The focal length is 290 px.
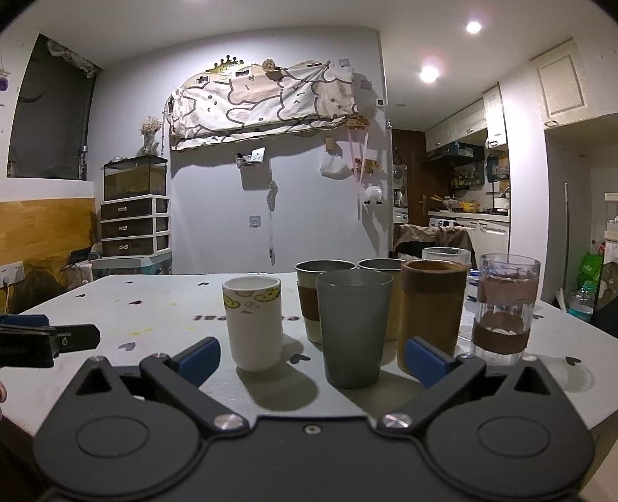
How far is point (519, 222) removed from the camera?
1564mm

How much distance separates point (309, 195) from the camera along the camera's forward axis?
52.38 inches

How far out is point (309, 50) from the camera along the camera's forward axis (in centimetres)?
117.5

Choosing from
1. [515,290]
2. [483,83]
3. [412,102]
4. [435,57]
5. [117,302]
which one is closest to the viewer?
[515,290]

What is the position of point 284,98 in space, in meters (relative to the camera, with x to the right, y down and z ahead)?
(-0.150, -0.814, 1.206)

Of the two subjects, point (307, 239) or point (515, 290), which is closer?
point (515, 290)

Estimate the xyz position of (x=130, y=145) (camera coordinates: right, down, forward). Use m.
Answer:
(-1.025, -0.685, 1.250)

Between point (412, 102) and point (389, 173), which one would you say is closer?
point (389, 173)

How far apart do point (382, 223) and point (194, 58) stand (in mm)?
1379

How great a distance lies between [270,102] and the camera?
3.962 feet

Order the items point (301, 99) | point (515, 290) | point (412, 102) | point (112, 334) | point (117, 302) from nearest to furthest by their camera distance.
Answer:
point (515, 290), point (112, 334), point (117, 302), point (301, 99), point (412, 102)

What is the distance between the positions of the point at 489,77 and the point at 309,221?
5.746 feet

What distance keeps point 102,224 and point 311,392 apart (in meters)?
1.387

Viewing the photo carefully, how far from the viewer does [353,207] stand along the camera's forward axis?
52.66 inches

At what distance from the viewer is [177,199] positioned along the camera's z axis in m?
1.323

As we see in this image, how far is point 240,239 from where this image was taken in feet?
4.492

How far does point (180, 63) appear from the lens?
1.170m

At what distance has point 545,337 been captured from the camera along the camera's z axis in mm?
317

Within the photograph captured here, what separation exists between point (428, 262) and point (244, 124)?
1.229 m

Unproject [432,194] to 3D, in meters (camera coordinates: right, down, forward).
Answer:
(1.439, -0.908, 3.257)

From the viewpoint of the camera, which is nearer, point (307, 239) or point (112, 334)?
point (112, 334)

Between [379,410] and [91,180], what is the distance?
184.3 cm

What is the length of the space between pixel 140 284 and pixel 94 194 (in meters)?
1.132
